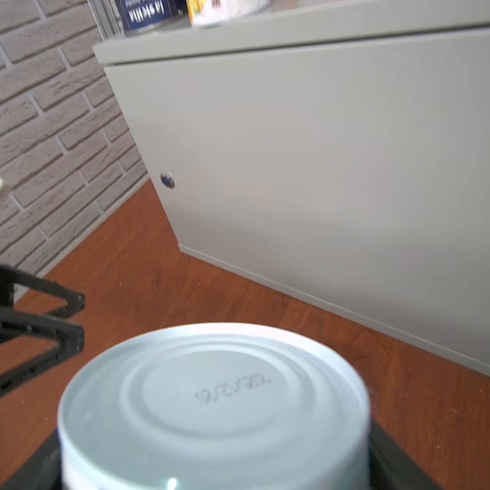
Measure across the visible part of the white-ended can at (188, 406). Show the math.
True span ≈ 8.0 cm
Endpoints: (59, 406), (369, 406)
Span in the image = 369 - 59 = 310 px
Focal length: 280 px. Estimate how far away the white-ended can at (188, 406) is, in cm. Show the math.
Distance from the camera = focal length × true span / span in the image = 280 × 8.0 / 310 = 7.2 cm
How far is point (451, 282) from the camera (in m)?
0.27
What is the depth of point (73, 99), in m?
0.67
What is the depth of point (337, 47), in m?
0.20
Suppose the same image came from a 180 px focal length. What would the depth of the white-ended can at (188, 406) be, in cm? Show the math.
Distance from the camera = focal length × true span / span in the image = 180 × 8.0 / 310 = 4.6 cm
